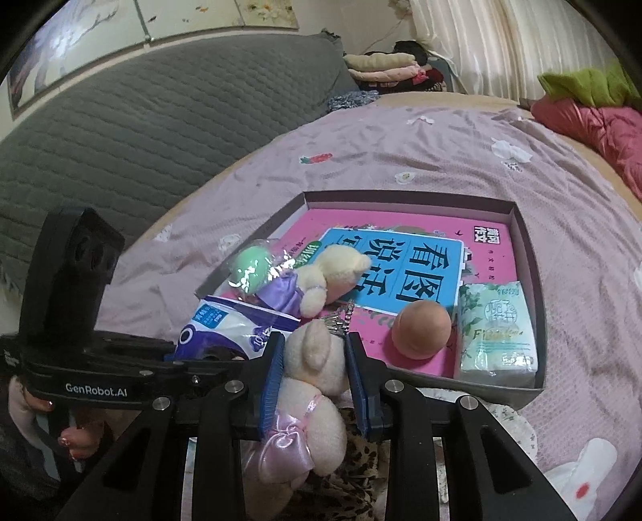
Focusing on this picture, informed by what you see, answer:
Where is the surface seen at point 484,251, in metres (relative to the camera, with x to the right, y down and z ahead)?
(0.172, -0.024, 0.212)

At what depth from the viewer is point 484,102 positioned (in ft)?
2.50

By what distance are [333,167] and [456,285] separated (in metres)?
0.35

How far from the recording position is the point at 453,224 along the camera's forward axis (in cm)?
25.6

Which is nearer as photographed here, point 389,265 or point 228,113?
point 389,265

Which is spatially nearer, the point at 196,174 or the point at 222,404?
the point at 222,404

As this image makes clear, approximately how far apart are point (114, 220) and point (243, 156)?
1.623ft

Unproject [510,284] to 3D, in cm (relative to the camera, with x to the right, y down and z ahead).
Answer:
(14.2, 0.7, 14.2)

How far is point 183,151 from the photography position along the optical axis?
59.7 centimetres

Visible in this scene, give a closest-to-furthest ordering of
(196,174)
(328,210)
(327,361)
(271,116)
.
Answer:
1. (327,361)
2. (328,210)
3. (196,174)
4. (271,116)

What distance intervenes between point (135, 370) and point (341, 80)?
1.73m

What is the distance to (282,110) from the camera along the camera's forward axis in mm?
890

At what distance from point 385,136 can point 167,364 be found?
60.2 centimetres

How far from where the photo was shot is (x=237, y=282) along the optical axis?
0.767 ft

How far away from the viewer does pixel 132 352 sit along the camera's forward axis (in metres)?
0.14

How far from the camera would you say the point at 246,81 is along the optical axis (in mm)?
723

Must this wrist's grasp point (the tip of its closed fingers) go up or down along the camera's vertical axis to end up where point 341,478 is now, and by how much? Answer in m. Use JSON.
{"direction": "down", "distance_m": 0.059}

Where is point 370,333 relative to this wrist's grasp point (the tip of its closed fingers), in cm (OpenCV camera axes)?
(4.1, 0.9, 5.6)

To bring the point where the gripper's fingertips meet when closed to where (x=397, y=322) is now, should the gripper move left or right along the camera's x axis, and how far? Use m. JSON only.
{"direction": "right", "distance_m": 0.051}

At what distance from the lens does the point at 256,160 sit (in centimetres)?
63.2

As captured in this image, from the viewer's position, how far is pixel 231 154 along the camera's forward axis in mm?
737

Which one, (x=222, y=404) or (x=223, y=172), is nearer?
(x=222, y=404)

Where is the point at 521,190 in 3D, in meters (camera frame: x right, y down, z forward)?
(0.288, -0.119, 0.246)

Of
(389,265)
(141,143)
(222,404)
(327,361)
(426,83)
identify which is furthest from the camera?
(426,83)

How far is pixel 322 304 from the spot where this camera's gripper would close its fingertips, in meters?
0.07

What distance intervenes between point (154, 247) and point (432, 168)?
0.52 meters

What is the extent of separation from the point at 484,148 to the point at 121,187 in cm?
85.2
